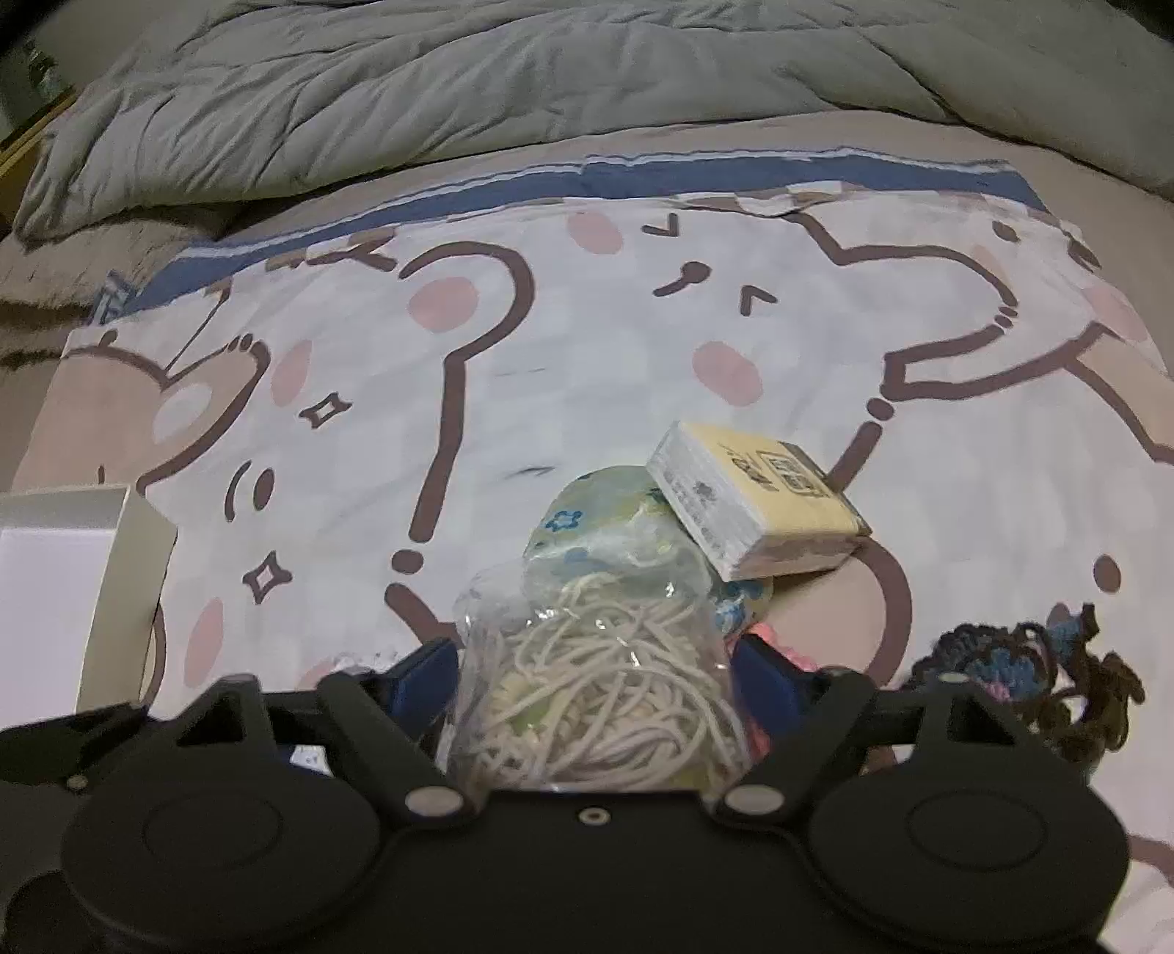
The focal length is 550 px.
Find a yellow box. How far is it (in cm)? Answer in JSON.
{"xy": [756, 507], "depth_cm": 15.9}
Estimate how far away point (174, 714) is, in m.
0.20
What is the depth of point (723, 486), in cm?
16.6
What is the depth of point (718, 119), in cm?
41.6
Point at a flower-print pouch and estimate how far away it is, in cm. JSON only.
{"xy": [602, 522], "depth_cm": 20.2}
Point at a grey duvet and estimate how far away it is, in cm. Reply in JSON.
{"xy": [514, 89], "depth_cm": 40.1}
